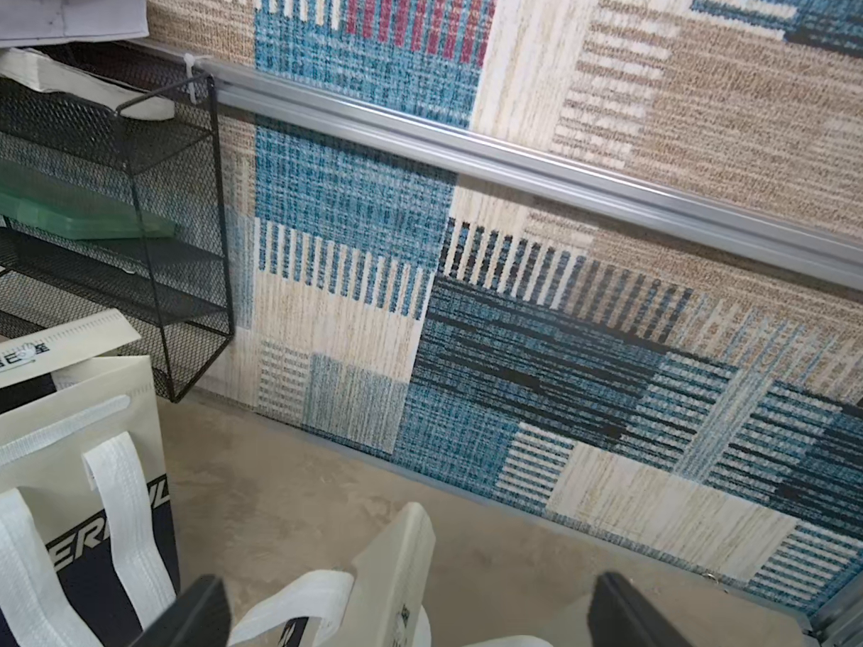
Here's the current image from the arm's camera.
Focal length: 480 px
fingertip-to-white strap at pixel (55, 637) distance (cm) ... 25.2
